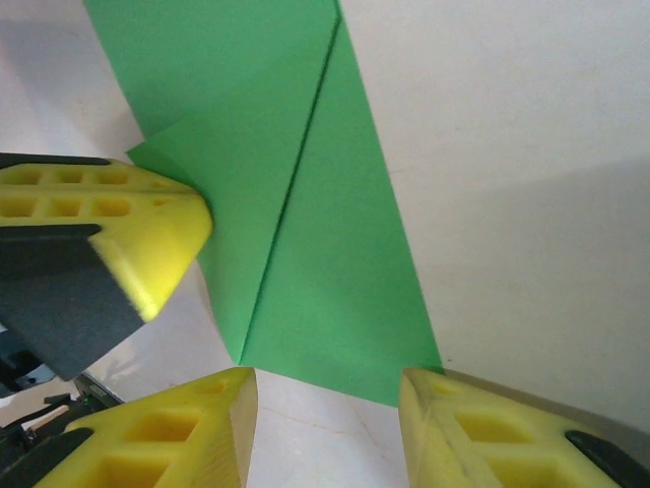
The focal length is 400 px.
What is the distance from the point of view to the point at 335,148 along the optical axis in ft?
0.297

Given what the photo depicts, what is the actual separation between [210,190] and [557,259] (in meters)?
0.103

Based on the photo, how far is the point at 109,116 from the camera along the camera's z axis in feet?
0.541

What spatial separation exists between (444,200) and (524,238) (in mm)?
16

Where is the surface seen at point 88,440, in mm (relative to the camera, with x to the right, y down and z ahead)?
(-36, 31, 61)

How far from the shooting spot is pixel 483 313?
80 millimetres

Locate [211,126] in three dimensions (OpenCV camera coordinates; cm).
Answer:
(-3.3, -3.5, 11.9)

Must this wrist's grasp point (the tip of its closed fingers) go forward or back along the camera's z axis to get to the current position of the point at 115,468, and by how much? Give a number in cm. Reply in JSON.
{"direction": "back", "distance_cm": 3.4}

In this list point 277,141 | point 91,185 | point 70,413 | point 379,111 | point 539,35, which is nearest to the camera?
point 539,35

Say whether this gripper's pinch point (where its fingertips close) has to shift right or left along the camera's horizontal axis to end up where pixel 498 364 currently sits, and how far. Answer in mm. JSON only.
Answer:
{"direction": "right", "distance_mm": 35}

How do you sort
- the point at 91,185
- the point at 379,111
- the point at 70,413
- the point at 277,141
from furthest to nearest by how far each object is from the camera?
1. the point at 70,413
2. the point at 91,185
3. the point at 277,141
4. the point at 379,111

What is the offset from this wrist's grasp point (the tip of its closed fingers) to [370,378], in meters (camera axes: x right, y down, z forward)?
(0.012, 0.004, 0.019)

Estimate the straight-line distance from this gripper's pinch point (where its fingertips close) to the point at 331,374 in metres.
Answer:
0.032

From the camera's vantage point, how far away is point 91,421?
67 millimetres

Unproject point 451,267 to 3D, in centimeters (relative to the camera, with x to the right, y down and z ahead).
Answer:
(2.6, 0.5, 8.2)

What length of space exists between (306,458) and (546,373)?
11.5cm

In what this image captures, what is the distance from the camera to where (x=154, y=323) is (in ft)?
0.742

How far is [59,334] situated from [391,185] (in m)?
0.102

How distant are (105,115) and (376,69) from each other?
0.453ft

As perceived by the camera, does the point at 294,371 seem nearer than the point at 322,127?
No

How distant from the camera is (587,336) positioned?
0.224 feet

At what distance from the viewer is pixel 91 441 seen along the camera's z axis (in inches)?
2.40

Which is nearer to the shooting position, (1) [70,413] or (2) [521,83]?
(2) [521,83]

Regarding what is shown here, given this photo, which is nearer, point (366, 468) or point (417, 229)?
point (417, 229)

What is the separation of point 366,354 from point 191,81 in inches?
3.69

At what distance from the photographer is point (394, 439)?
0.379 ft

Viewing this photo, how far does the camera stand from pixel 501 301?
7.7 centimetres
